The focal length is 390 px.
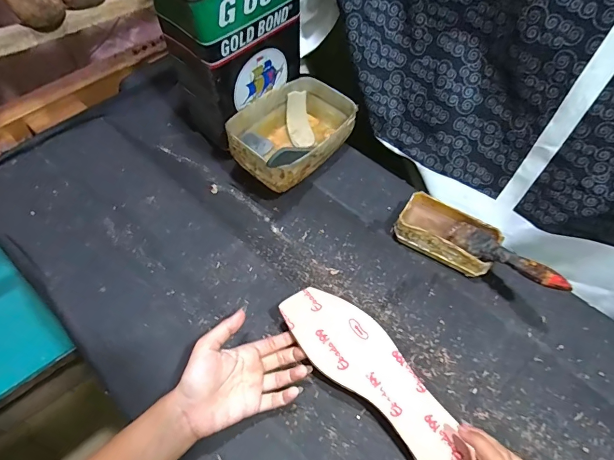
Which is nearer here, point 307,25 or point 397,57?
point 397,57

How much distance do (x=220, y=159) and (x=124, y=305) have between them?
0.928 feet

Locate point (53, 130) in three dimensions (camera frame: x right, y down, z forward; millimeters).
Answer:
(-396, -156, 606)

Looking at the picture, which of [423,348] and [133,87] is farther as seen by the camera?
[133,87]

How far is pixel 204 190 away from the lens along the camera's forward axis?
592mm

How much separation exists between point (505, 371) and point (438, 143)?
1.136ft

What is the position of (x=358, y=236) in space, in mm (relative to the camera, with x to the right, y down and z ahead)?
(72, 8, 543)

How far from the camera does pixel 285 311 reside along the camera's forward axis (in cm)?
42.3

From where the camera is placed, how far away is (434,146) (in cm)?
62.4

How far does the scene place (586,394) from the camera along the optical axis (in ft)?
1.424

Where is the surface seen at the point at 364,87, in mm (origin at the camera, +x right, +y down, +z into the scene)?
(94, -233, 634)

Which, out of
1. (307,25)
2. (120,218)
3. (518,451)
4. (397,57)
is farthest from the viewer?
(307,25)

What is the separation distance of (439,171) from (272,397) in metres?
0.443

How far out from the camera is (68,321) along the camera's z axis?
44.7cm

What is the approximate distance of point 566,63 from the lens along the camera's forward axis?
0.463 m

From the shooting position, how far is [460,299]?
491 mm

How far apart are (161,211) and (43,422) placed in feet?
3.236

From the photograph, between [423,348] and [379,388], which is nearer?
[379,388]

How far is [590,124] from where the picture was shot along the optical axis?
1.564 ft

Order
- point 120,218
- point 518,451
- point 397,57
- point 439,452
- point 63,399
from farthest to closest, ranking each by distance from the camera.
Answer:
point 63,399
point 397,57
point 120,218
point 518,451
point 439,452

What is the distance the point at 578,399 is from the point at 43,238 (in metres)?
0.675

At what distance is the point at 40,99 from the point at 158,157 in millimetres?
217

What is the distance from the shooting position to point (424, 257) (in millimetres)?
515
